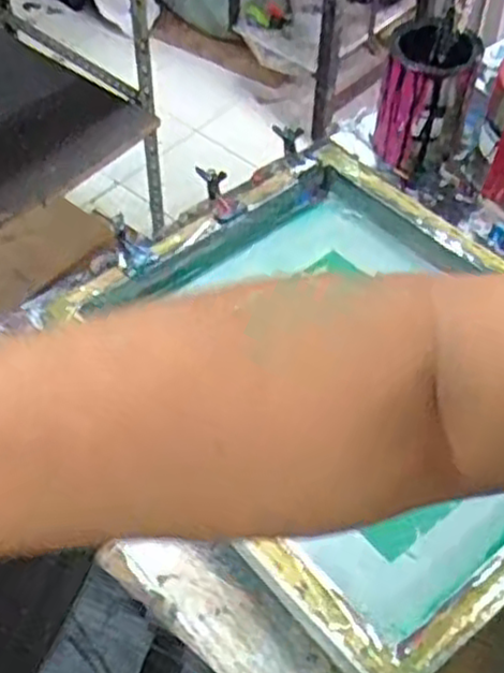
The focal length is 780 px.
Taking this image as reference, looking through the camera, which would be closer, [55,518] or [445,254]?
[55,518]

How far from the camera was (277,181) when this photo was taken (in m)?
0.911

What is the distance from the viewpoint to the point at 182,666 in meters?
0.605

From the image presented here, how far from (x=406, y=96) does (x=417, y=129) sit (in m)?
0.044

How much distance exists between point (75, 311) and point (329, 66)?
167.6cm

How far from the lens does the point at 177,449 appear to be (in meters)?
0.219

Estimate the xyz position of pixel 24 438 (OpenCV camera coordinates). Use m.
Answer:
(-0.056, 0.025, 0.191)

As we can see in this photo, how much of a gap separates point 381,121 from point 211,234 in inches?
10.53

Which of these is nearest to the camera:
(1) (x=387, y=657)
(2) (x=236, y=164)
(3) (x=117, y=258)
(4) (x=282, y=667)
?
(1) (x=387, y=657)

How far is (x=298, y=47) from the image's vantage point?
2.223 m

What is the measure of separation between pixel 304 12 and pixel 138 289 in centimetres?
163.8

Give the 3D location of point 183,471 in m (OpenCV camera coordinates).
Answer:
(-0.019, 0.038, 0.221)

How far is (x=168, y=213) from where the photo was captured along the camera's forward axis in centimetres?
215.6

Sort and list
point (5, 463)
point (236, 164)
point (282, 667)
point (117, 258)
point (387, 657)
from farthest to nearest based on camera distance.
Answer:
point (236, 164)
point (117, 258)
point (282, 667)
point (387, 657)
point (5, 463)

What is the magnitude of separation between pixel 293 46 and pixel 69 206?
778 mm

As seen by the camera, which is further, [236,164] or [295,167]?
[236,164]

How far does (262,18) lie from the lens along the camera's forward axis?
221.9cm

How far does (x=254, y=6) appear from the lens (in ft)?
7.165

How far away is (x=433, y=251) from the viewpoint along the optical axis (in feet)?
2.830

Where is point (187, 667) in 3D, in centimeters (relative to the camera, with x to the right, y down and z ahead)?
(-5.1, 25.8, 60.6)

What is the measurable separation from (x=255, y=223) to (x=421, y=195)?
22.5 cm

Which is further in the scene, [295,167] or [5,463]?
[295,167]

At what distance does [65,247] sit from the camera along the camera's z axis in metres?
2.116
